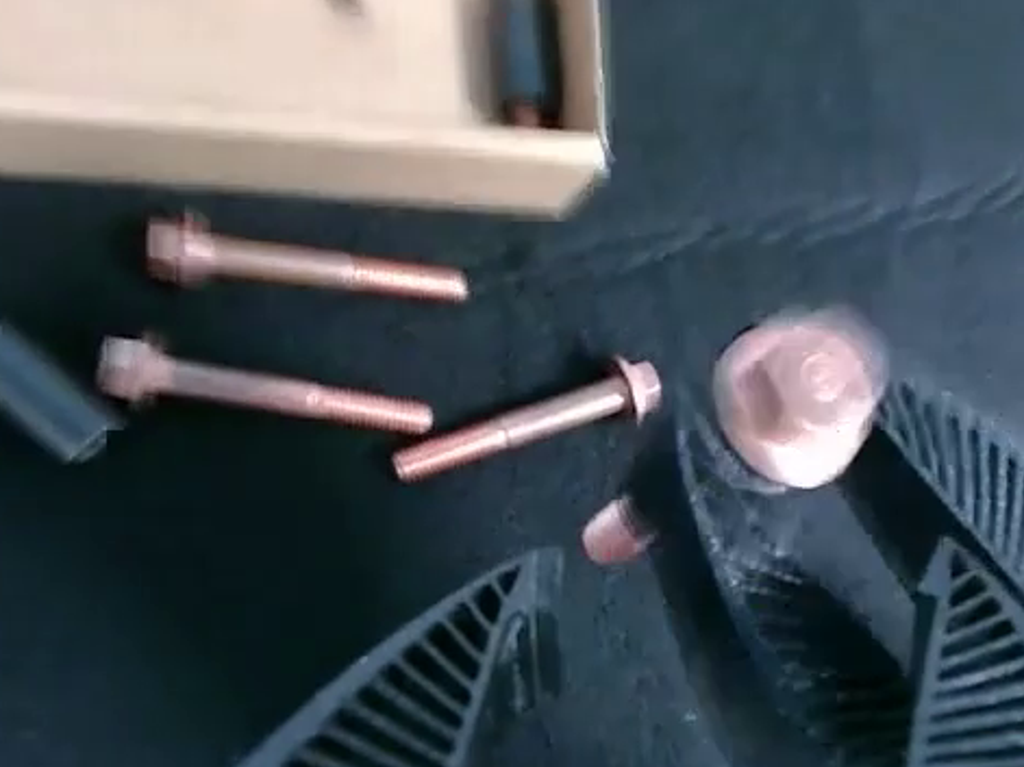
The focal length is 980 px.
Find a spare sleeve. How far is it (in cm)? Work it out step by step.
Position in the image: (31, 387)
Edge pixels: (8, 422), (54, 364)
Size in the image = sqrt((54 - 8)^2 + (422 - 364)^2) = 74 px
Physical size: about 1.7 cm
Distance from the camera = focal length * physical size / size in the image = 980 * 1.7 / 74 = 22.5 cm
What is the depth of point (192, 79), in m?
0.242
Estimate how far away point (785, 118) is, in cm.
29.9
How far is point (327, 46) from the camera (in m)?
0.251
